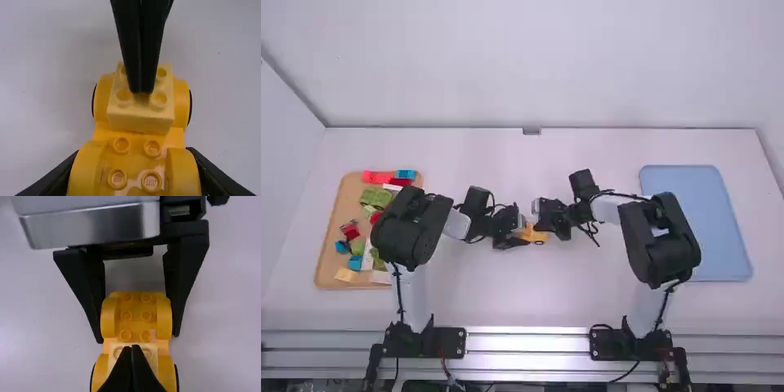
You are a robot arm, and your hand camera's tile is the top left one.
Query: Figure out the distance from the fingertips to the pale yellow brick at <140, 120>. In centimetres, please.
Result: about 3.1 cm
